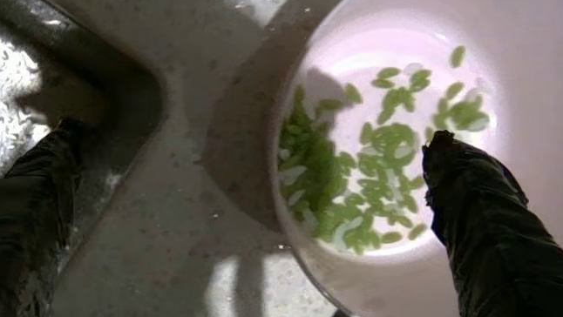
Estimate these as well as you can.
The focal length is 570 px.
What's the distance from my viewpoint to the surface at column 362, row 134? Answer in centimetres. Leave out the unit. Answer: 23.0
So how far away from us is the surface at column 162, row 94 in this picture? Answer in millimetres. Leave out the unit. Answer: 208
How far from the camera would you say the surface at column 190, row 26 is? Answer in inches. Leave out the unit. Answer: 8.2
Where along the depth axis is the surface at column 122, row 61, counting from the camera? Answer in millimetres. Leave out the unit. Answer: 205
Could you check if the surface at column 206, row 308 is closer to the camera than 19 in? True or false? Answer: true
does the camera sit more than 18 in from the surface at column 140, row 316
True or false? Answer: false
